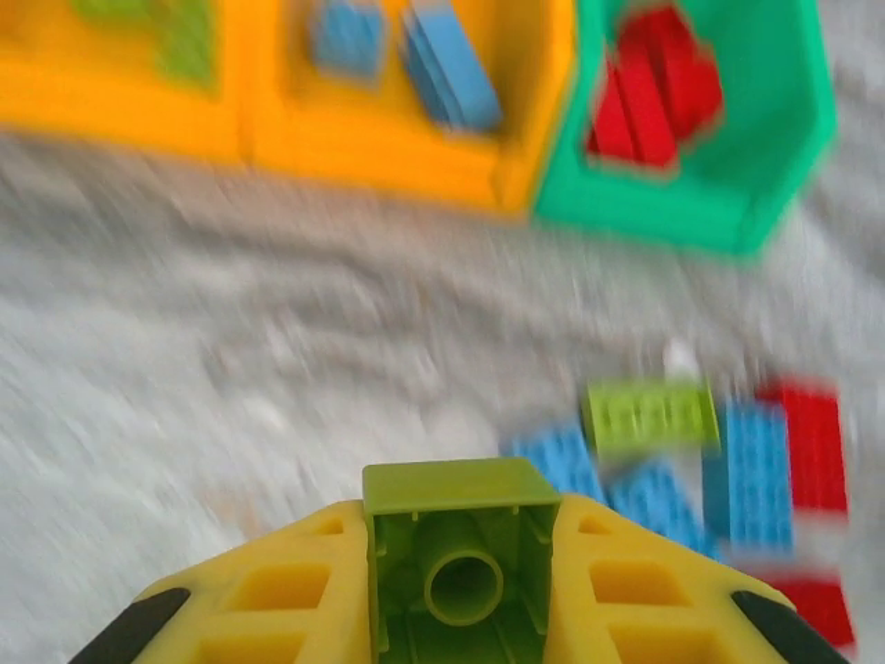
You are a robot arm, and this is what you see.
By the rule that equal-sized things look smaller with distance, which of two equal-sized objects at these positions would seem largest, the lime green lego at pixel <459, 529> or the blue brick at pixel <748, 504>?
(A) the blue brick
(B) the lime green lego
(B) the lime green lego
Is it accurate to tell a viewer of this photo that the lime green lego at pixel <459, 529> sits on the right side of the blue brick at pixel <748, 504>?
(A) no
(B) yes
(A) no
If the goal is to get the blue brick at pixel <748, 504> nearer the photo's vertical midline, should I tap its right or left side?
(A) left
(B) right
(B) right
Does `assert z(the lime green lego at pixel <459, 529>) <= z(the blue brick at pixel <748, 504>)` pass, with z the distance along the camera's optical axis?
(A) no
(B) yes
(B) yes
